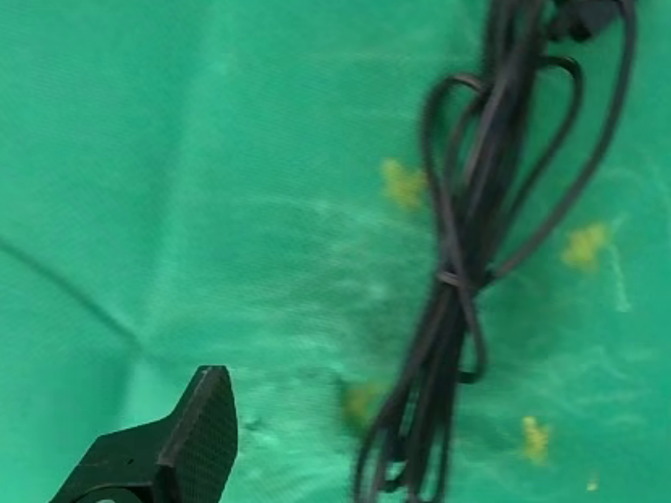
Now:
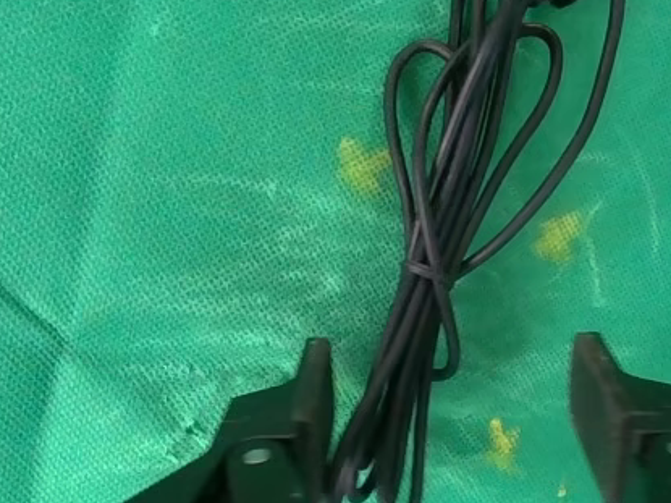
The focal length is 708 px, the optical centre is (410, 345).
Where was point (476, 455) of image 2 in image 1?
[511, 450]
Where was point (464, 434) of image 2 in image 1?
[500, 430]
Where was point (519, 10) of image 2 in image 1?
[539, 43]
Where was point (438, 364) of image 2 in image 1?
[466, 368]
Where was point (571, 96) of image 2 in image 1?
[595, 117]
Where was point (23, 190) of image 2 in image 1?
[106, 211]
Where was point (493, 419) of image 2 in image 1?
[527, 417]
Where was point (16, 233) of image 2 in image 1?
[100, 250]
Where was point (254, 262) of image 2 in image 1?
[308, 274]
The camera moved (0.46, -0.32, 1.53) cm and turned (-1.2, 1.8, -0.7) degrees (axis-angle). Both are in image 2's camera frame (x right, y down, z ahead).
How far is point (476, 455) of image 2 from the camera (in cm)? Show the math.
In image 1: (511, 450)
Lens distortion: small
Corrected for the turn = (511, 450) rotated by (1.2, -1.8, 0.7) degrees = (487, 436)
Parallax in y = 436 - 455 = -19 px
Pixels from centre = 436 - 345 = 91 px
Depth = (focal length * move down - pixels from centre * move ahead) / parallax = (708 * (-0.32) - 91 * 1.53) / (-19) = (-226.56 - 139.23) / (-19) = -365.79 / (-19) = 19.3 cm
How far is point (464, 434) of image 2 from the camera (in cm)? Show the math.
In image 1: (500, 430)
Lens distortion: small
Corrected for the turn = (500, 430) rotated by (1.2, -1.8, 0.7) degrees = (476, 416)
Parallax in y = 416 - 434 = -18 px
Pixels from centre = 416 - 345 = 71 px
Depth = (focal length * move down - pixels from centre * move ahead) / parallax = (708 * (-0.32) - 71 * 1.53) / (-18) = (-226.56 - 108.63) / (-18) = -335.19 / (-18) = 18.6 cm
